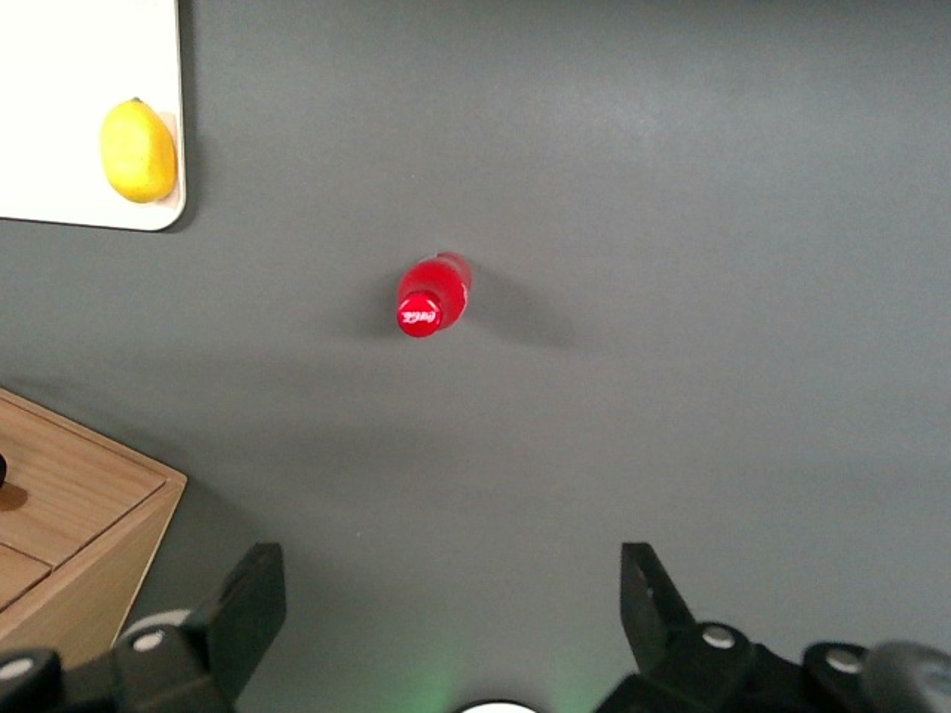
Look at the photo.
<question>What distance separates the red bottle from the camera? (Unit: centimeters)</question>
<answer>It's 36.3cm away.</answer>
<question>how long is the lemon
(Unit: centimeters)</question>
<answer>I'd guess 8.3cm.</answer>
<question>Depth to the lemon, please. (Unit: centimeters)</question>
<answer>The camera is 46.6cm from the lemon.</answer>
